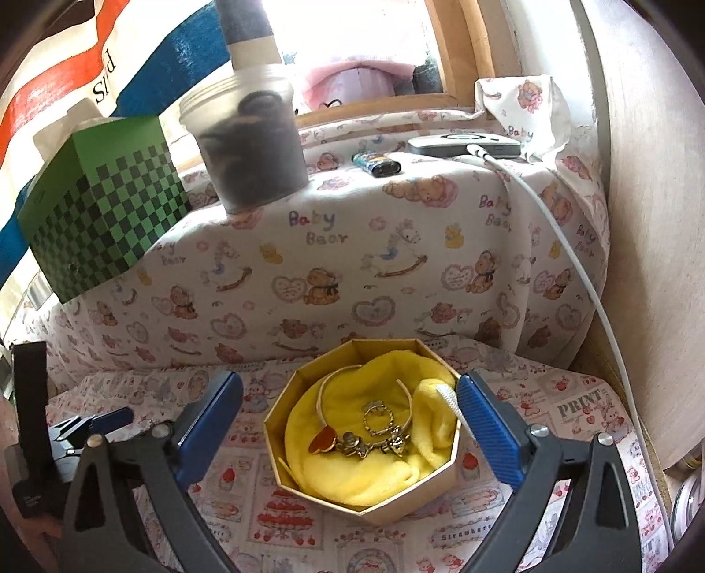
Estimate depth: the spot at <554, 202>. (in inches)
6.1 inches
What's the range from the camera to the box at <396, 506> in inches?
3.9 inches
What's the camera's distance to the spot at <245, 479> in inches?
6.1 inches
Estimate depth: the spot at <222, 273>. (in inches)
7.8 inches
Which is nearer to the camera, would you say: the spot at <362, 385> or the spot at <314, 464>?
the spot at <314, 464>
